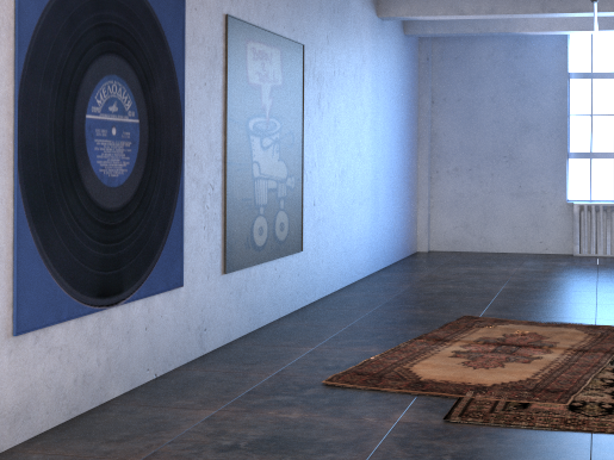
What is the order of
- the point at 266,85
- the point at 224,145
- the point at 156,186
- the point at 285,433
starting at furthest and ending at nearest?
the point at 266,85 > the point at 224,145 > the point at 156,186 > the point at 285,433

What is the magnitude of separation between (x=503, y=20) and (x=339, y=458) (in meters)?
11.4

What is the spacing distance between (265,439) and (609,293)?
7263 mm

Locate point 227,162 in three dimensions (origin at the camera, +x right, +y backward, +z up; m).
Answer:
(-0.65, -8.61, 0.55)

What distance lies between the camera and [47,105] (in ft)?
19.3

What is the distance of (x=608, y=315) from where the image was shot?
10.4 m

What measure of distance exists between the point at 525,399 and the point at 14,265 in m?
3.19

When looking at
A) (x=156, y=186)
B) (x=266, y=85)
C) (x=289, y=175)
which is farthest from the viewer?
(x=289, y=175)

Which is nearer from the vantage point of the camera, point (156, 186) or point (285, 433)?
point (285, 433)

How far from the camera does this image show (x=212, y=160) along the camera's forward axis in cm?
836

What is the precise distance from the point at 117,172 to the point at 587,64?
12028 millimetres

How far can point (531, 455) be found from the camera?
17.9 ft

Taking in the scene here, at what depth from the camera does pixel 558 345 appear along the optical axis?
8.47 m

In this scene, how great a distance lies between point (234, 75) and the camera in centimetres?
874

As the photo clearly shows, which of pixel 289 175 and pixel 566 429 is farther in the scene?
pixel 289 175

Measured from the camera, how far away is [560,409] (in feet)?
20.9

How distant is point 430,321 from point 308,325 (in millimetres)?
1189

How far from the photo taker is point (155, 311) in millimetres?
7403

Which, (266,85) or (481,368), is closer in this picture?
(481,368)

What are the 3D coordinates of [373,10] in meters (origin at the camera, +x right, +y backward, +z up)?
(0.89, -13.94, 2.94)

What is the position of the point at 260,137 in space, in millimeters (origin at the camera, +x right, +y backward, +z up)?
(-414, -9447, 828)

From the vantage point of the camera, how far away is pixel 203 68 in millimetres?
8109

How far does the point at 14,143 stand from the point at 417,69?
12413mm
